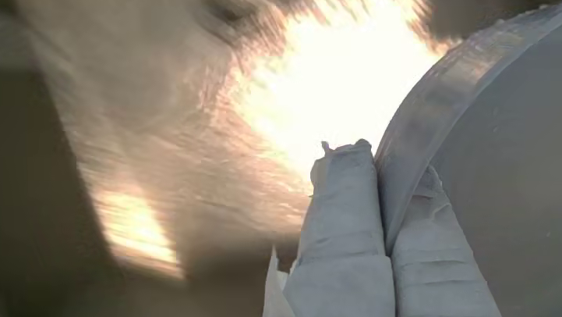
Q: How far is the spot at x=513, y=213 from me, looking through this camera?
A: 16.3 centimetres
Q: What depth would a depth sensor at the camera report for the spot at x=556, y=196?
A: 16.0 centimetres
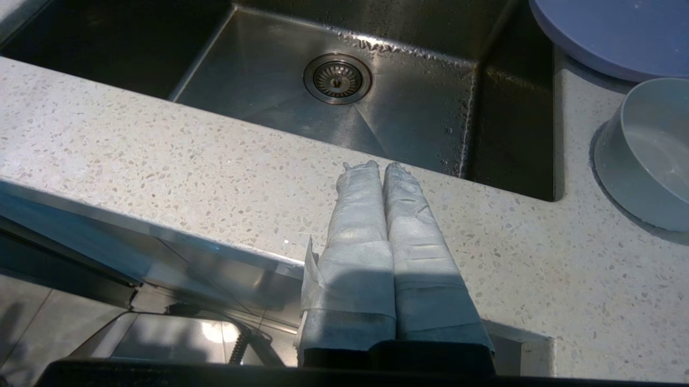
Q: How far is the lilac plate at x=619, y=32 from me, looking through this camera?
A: 32.0 centimetres
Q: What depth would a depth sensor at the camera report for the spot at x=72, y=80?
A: 27.5 centimetres
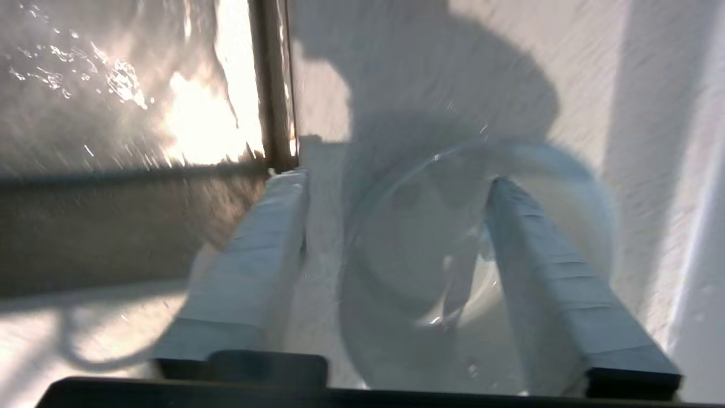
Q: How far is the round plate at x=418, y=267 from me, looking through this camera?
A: 20.4 centimetres
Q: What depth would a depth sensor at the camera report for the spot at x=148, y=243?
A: 16.9 centimetres
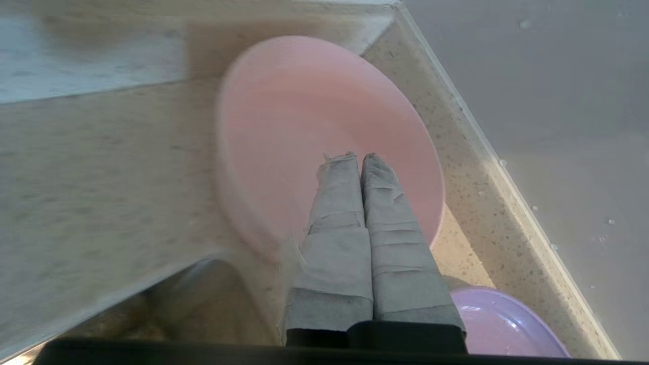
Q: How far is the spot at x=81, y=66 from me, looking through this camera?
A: 13.6 centimetres
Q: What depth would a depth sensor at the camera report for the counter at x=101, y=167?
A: 14.5 centimetres
